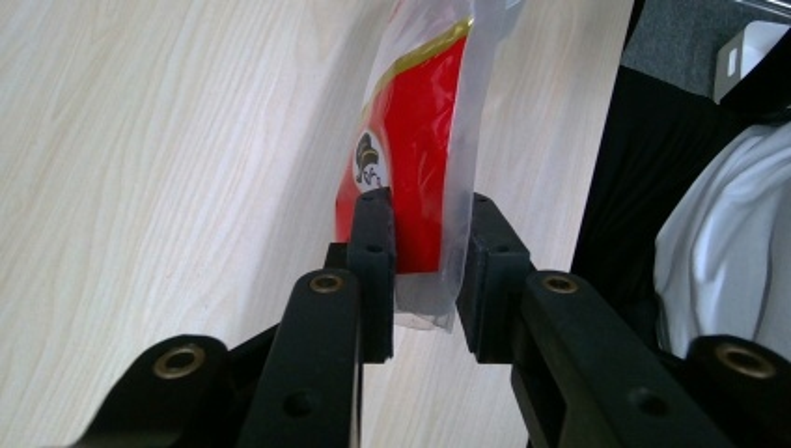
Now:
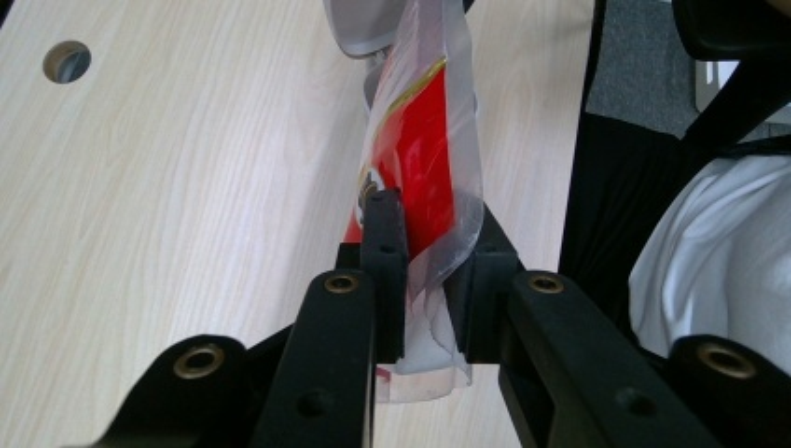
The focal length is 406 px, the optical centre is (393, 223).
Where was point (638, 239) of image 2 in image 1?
[666, 199]
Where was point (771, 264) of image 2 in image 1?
out of view
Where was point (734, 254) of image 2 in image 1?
[783, 210]
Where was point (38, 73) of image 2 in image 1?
out of view
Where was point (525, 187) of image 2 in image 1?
[559, 119]
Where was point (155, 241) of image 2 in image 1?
[135, 133]
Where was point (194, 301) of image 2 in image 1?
[175, 203]
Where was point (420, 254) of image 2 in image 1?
moved
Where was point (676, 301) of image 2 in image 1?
[708, 261]
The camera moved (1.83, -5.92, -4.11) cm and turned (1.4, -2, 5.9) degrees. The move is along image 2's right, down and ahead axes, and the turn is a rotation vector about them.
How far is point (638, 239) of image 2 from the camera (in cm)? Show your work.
Match in image 1: (666, 199)
Lens distortion: small
With the camera's turn undone = (666, 199) rotated by (-1.4, 2, -5.9) degrees = (683, 179)
Disparity in y = 179 - 239 = -60 px
Pixels from centre = 179 - 223 = -44 px
Depth = (focal length · move down - pixels from centre · move ahead) / disparity = (406 · (-5.92) - (-44) · (-4.11)) / (-60) = (-2403.52 - 180.84) / (-60) = -2584.36 / (-60) = 43.1 cm
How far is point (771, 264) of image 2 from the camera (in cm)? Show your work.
Match in image 1: out of view, so can't triangulate
Depth ≈ 30.4 cm
